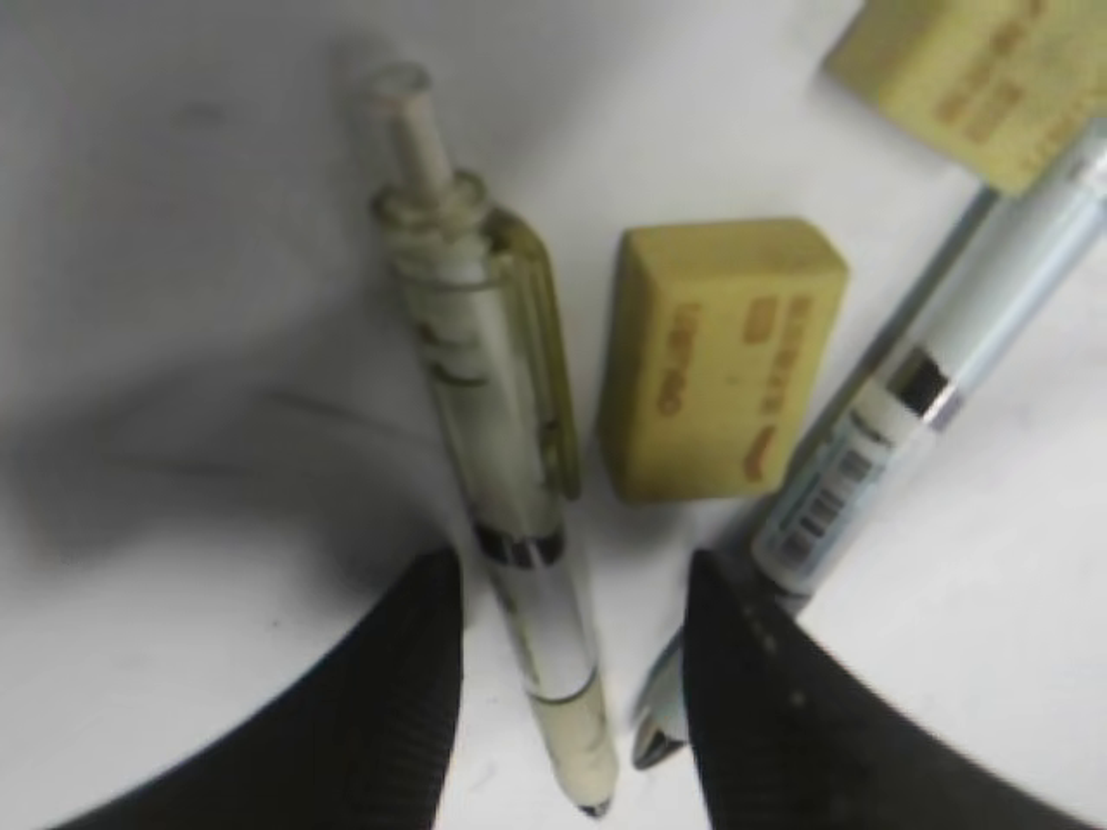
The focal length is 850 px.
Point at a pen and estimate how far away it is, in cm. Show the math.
Pixel: (497, 502)
Endpoints: (449, 454), (572, 415)
Apparent span = √((572 - 449)² + (454 - 415)²) = 129 px
Real span ≈ 1.5 cm
Depth = focal length × real span / apparent span = 850 × 1.5 / 129 = 9.9 cm
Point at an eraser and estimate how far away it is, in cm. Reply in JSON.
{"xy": [718, 355], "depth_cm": 8.7}
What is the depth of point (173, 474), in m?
0.10
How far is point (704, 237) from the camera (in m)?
0.09
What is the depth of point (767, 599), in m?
0.10
